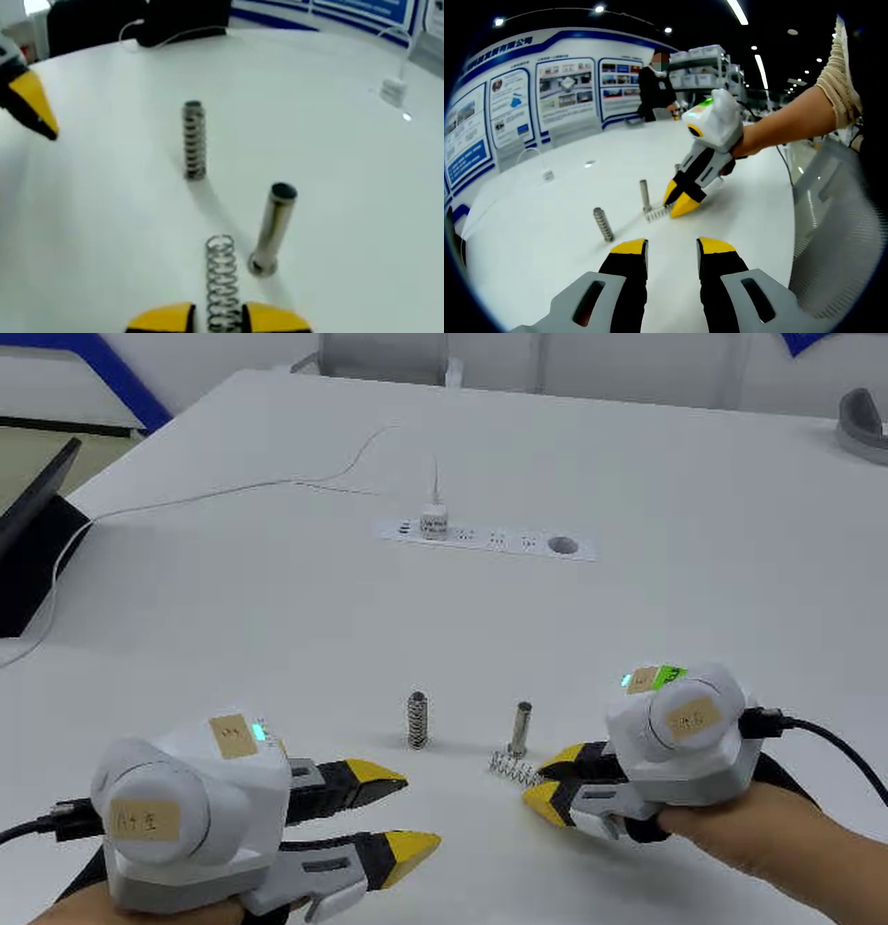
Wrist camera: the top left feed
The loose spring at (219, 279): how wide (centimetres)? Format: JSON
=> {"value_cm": 1.7}
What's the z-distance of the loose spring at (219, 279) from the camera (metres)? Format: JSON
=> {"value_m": 0.134}
